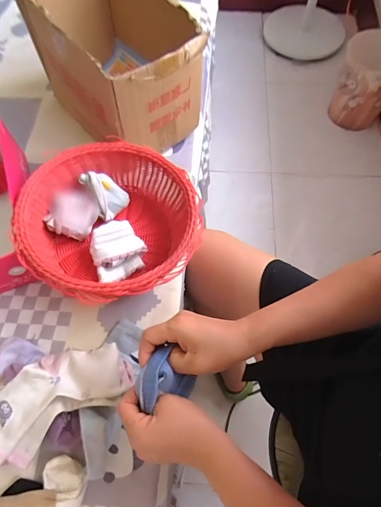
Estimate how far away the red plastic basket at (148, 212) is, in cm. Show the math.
Edges: (10, 225), (203, 225)
Physical size ≈ 32.3 cm
Apparent size = 203 − 10 = 193 px
Focal length ≈ 330 px
Depth = focal length × physical size ÷ apparent size = 330 × 32.3 ÷ 193 = 55.2 cm
